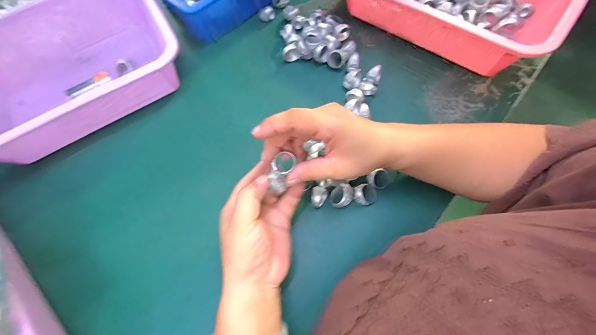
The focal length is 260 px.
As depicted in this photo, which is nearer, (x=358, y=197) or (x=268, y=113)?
(x=358, y=197)

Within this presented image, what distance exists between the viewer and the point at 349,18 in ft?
1.428

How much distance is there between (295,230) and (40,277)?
12.21 inches

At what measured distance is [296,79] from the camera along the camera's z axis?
0.396 metres

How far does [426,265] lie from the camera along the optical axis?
0.212m

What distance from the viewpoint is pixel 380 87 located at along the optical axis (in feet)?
1.248

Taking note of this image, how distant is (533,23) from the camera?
405 mm

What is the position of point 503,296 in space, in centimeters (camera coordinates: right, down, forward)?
(12.8, 8.0, 16.5)

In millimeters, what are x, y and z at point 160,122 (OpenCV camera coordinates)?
(-198, -65, 381)

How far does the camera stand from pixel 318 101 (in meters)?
0.380

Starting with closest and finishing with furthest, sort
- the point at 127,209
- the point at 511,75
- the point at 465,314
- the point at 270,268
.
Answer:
the point at 465,314 → the point at 270,268 → the point at 127,209 → the point at 511,75

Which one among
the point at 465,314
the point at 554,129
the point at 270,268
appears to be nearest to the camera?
the point at 465,314

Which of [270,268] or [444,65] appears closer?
[270,268]

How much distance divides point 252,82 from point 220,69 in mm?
61

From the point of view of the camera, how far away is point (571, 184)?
202 mm

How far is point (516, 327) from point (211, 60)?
46.2cm

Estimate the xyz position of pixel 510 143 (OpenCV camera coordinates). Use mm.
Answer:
(219, -25, 270)

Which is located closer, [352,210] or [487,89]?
[352,210]

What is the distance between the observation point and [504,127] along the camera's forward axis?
28.8cm

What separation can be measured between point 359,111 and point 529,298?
25.3 centimetres

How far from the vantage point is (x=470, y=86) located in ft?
1.248

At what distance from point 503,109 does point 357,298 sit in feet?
1.057

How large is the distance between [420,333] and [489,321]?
0.042 m
